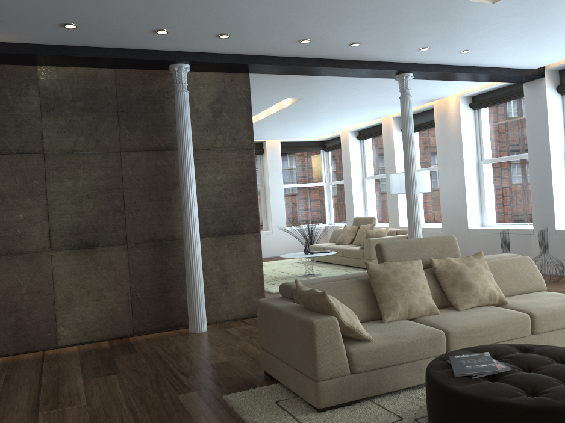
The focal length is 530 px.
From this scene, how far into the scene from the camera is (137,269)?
5825 mm

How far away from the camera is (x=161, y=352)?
16.5 ft

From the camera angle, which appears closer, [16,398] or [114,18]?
[16,398]

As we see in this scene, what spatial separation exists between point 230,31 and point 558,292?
4.95 m

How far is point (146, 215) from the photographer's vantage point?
587 cm

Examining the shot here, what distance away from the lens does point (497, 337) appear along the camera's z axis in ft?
12.4

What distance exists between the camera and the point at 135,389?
4027 millimetres

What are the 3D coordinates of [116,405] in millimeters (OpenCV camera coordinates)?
(-1144, 1342, 3711)

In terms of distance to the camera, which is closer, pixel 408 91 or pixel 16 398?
pixel 16 398

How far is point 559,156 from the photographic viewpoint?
7.75 m

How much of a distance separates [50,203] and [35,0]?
7.03 ft

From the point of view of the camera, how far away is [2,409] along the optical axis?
381cm

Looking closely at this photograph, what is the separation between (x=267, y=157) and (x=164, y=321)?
27.1 ft

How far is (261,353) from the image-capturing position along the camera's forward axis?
13.5 ft

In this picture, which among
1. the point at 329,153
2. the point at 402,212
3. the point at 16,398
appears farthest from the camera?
the point at 329,153

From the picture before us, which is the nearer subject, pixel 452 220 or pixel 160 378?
pixel 160 378

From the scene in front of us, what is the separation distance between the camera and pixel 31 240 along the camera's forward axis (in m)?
5.42

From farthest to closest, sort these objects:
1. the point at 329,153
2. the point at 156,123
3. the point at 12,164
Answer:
the point at 329,153, the point at 156,123, the point at 12,164

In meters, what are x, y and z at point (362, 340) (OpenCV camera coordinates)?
(0.52, 0.84, 3.48)

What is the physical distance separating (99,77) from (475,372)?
4.75 meters

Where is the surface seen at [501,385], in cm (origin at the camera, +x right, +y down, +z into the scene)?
(105, 84, 256)

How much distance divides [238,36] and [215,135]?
1.31 meters

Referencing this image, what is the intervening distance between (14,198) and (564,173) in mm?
7245
